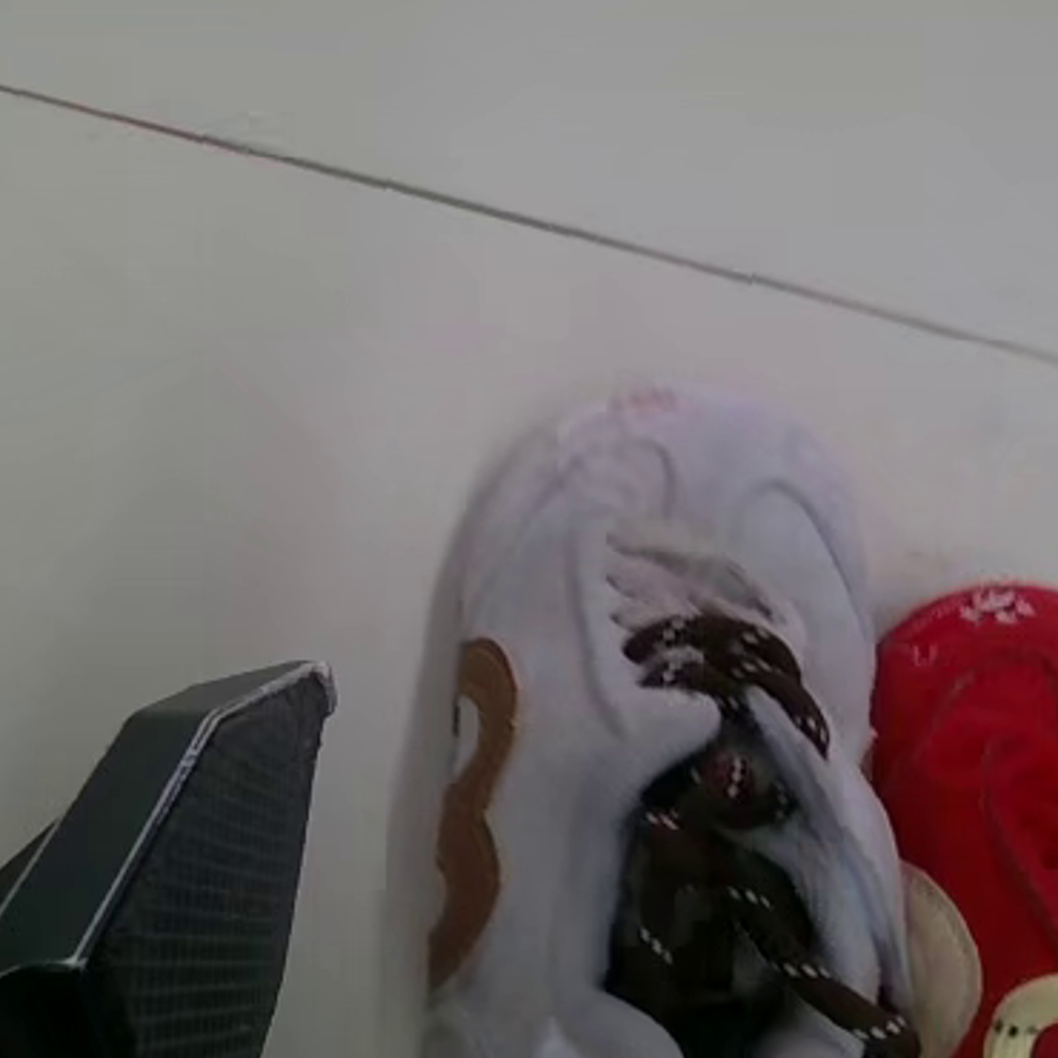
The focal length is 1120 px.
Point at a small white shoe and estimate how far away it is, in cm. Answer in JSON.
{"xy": [673, 996], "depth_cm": 13.2}
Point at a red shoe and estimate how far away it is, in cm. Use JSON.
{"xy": [985, 776], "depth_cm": 17.0}
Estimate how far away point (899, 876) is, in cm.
15.0
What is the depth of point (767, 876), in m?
0.140
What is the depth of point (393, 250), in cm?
24.4
